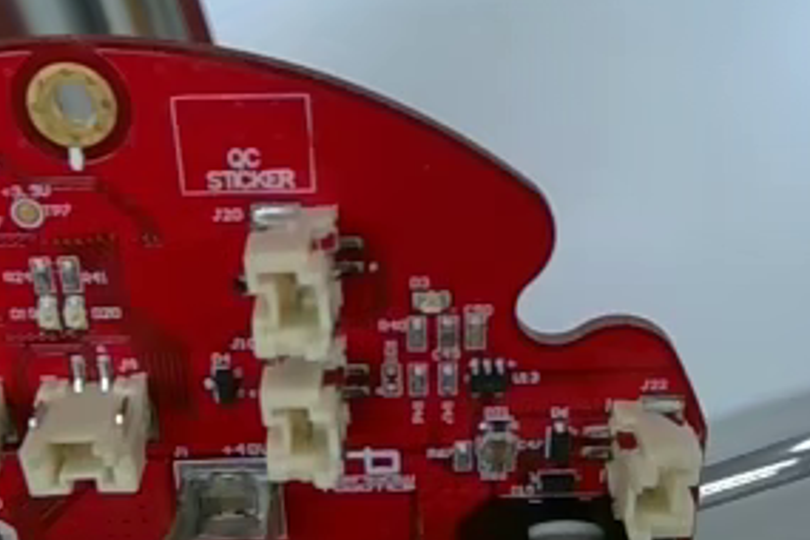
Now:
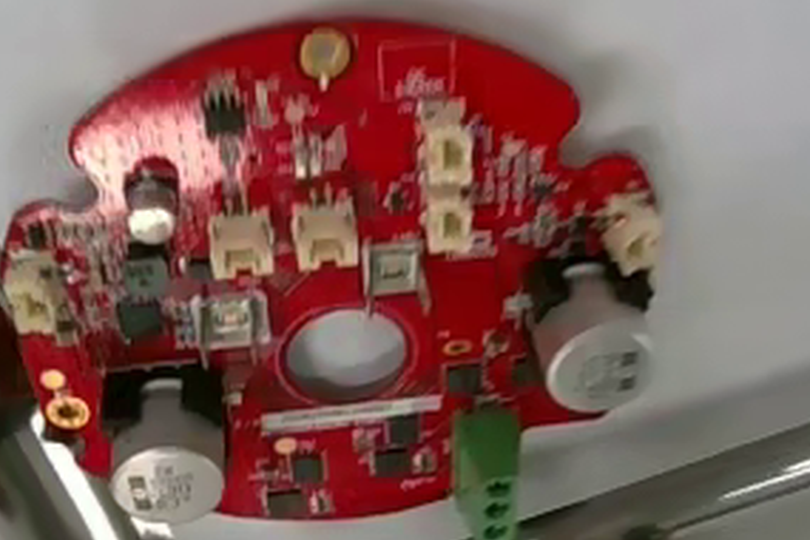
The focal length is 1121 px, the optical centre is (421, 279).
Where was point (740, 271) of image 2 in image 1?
out of view
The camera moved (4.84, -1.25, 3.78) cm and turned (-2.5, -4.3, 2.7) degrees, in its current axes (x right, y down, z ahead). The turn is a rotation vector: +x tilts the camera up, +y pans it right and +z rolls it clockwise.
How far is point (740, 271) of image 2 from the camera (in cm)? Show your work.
Same point in image 1: out of view, so can't triangulate
Depth ≈ 17.8 cm
